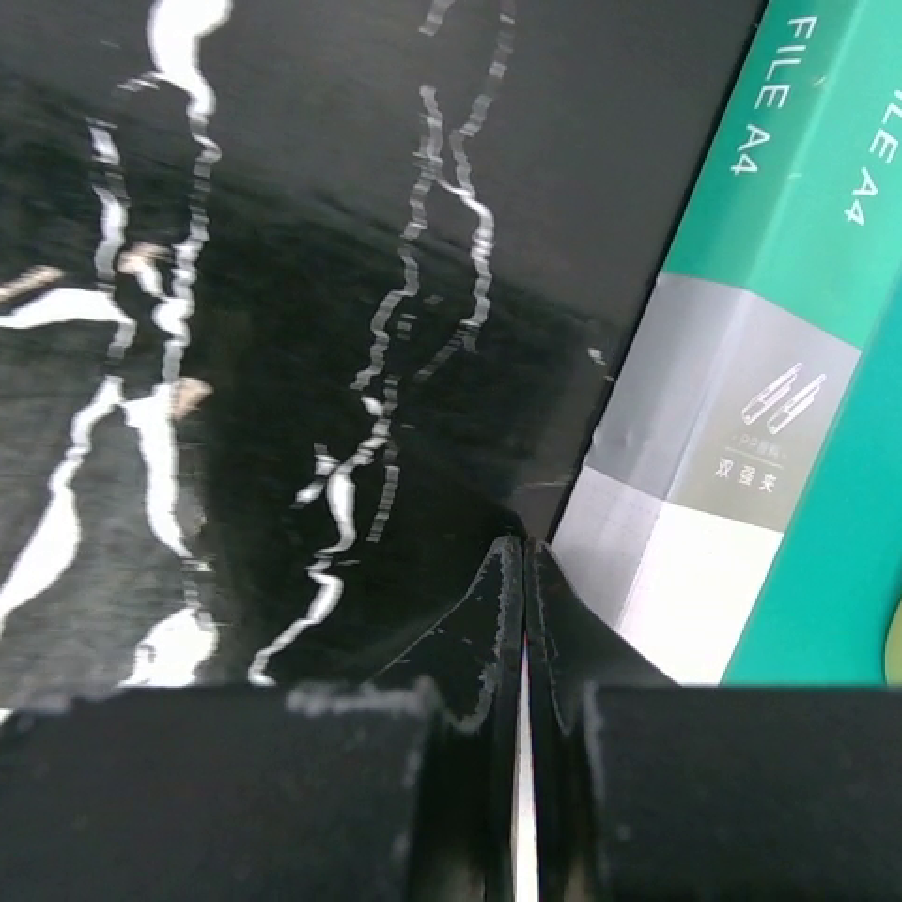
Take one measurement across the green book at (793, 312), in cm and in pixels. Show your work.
Real size: about 4.1 cm
Edge pixels: (670, 255), (864, 345)
Size in the image = sqrt((864 - 670)^2 + (345 - 255)^2) = 214 px
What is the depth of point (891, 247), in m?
0.137
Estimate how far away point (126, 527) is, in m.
0.129
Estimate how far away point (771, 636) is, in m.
0.176
